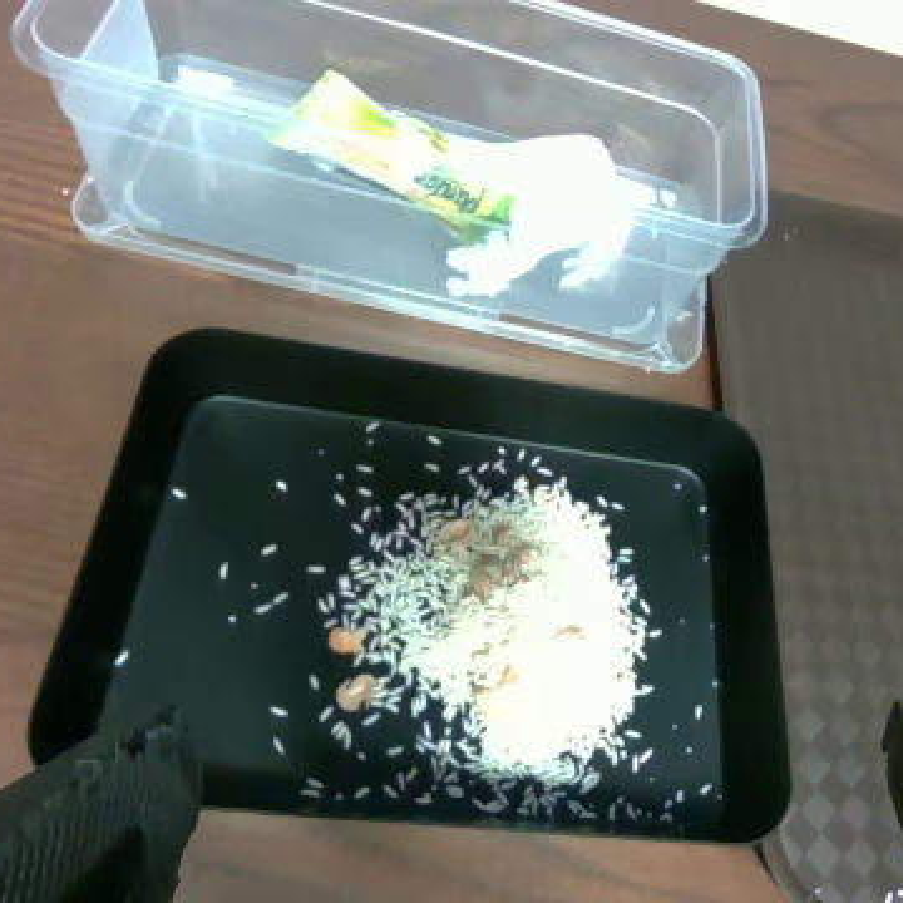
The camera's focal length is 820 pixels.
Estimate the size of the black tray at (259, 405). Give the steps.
Physical size ≈ 27.8 cm
Opposite edges: (90, 547), (775, 659)
Apparent size = √((775 - 90)² + (659 - 547)²) = 694 px
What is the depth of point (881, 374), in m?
0.47
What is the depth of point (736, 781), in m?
0.34
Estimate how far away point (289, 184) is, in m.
0.36
